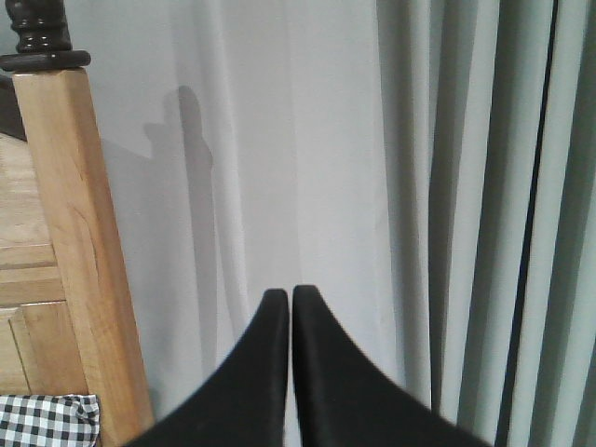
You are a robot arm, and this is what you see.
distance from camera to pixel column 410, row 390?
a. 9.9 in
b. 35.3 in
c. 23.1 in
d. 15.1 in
b.
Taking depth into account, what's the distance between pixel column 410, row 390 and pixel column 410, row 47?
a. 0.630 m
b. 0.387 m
a.
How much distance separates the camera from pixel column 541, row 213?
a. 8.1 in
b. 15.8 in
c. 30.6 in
c.
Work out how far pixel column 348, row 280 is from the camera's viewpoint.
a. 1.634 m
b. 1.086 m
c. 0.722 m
c.
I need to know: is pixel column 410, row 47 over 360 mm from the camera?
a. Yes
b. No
a.
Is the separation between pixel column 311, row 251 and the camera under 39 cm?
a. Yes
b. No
b.
